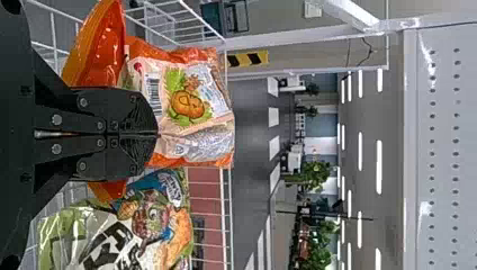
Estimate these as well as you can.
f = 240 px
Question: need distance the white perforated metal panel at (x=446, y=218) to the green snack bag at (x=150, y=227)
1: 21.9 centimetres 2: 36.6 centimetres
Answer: 2: 36.6 centimetres

